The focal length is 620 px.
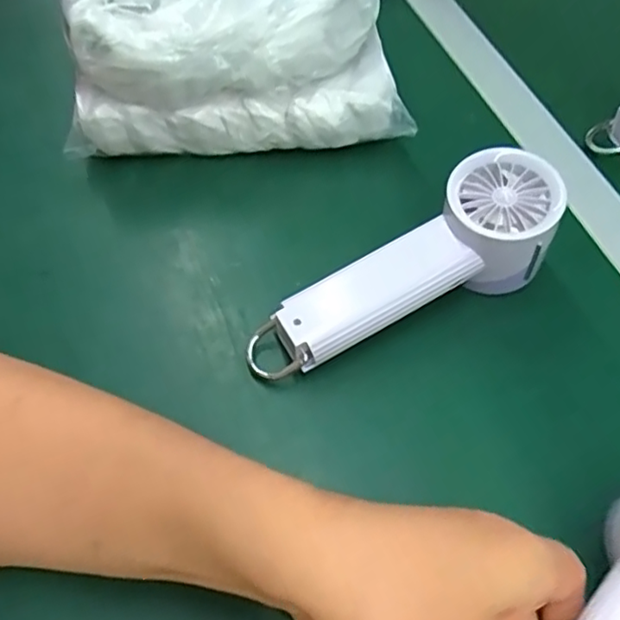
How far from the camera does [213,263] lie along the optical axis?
1.249 ft

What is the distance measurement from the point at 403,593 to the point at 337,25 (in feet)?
1.074

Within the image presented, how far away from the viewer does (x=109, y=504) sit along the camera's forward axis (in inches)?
9.06

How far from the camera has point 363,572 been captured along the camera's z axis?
20.4 centimetres

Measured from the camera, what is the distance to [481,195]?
1.127 feet

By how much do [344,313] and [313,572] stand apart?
153mm

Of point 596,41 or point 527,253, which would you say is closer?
point 527,253

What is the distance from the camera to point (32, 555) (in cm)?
26.2

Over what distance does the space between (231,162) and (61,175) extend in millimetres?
114

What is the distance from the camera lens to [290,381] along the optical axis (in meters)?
0.342

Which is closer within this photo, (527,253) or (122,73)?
(527,253)

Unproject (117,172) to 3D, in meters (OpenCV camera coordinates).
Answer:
(-0.133, -0.095, 0.428)

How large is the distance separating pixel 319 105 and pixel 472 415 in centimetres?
22.0

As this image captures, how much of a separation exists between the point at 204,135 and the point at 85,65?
82 mm

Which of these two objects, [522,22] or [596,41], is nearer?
[522,22]

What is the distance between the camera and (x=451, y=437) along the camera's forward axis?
343 mm

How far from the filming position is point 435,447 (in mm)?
340

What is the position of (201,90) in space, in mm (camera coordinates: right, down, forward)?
(-69, -140, 393)

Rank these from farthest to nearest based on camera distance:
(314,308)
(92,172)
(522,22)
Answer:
(522,22) → (92,172) → (314,308)

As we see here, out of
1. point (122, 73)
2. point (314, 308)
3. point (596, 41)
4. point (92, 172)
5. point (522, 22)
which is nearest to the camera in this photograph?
point (314, 308)

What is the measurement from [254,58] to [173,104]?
0.201 feet

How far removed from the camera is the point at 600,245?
0.365m

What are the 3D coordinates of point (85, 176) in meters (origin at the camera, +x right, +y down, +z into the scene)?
(-0.153, -0.091, 0.422)
